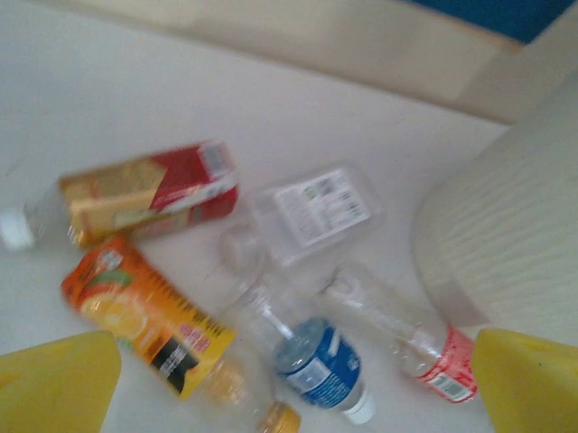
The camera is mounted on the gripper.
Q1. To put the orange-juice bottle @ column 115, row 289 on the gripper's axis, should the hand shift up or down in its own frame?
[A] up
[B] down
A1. B

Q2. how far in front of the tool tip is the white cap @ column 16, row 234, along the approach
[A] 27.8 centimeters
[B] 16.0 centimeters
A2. B

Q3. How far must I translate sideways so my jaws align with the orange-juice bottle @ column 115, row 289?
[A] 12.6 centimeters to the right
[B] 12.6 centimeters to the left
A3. B

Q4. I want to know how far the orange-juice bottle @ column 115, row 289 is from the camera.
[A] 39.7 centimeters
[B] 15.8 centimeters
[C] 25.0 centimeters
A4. C

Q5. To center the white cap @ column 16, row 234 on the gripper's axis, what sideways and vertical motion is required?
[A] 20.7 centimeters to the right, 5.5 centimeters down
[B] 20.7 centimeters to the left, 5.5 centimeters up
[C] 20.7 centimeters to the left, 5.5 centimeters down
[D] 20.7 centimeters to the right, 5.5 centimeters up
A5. C

